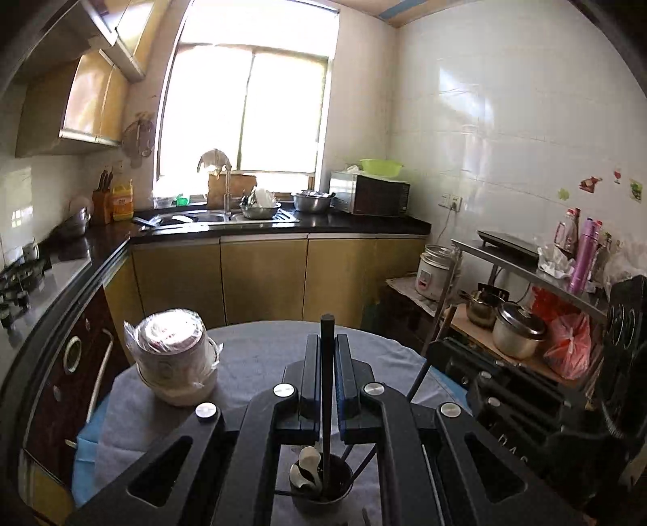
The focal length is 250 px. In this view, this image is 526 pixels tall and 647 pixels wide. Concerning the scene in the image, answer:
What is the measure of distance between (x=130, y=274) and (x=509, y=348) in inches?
57.38

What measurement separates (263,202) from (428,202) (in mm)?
1042

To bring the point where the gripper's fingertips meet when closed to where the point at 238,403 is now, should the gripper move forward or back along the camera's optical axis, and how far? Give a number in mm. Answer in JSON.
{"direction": "forward", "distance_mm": 300}

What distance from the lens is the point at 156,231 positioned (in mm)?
894

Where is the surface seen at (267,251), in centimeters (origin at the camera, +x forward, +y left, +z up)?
(112.3, 25.3, 12.0)

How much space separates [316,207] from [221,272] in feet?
2.451

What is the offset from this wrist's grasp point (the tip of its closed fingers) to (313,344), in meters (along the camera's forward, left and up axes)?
(-0.018, 0.004, 0.004)

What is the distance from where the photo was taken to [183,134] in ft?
3.919

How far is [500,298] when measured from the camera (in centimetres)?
84.3

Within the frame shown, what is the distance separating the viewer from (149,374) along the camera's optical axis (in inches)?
13.37

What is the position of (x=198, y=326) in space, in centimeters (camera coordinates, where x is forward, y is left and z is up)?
(42.1, 23.4, -9.1)

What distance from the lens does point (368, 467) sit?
1.081 feet

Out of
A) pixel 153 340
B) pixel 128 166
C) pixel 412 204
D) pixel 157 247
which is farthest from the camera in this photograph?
pixel 412 204

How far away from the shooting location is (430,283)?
117.3 cm

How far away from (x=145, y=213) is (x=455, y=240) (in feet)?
5.288

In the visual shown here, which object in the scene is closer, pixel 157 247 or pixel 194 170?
pixel 157 247

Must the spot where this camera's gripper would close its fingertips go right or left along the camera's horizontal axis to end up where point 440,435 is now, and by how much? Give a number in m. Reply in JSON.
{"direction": "right", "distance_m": 0.036}

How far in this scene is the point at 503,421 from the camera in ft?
0.223

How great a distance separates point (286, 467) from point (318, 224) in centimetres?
109.3

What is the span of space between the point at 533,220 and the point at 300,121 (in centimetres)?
155.2

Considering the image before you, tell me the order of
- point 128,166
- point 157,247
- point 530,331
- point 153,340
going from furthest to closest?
point 128,166, point 157,247, point 530,331, point 153,340

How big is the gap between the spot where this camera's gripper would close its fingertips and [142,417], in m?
0.469

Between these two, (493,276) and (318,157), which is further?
(318,157)

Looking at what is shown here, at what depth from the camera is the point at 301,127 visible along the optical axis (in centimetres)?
150.1

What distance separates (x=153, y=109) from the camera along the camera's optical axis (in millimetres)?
979

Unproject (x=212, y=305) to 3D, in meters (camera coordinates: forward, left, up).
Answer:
(1.103, 0.527, -0.133)
